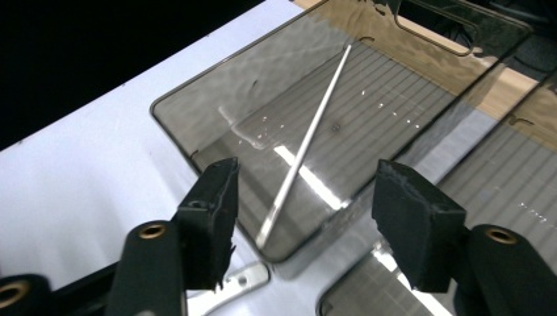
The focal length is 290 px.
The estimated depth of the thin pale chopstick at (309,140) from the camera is 27.5 cm.
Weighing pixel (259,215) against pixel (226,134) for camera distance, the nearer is pixel (259,215).
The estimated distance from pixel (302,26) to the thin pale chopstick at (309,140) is 11.0 cm.
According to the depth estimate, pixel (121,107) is 33.5 cm from the camera.
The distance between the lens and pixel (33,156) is 31.2 cm.
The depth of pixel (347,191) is 24.4 cm.
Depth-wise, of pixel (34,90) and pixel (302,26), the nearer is pixel (302,26).
